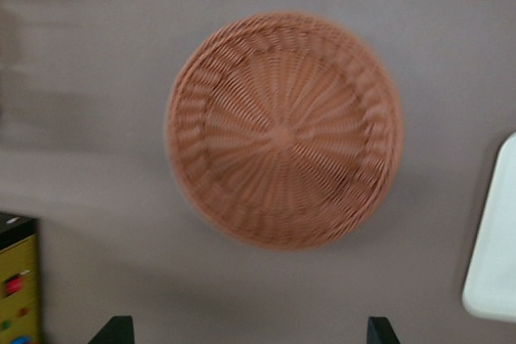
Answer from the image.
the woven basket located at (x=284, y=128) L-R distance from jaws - 0.6 inches to the right
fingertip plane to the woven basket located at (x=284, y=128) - 15.2 inches
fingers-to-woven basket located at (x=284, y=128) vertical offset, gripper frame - 3.1 inches up
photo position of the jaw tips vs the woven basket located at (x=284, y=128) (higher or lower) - lower
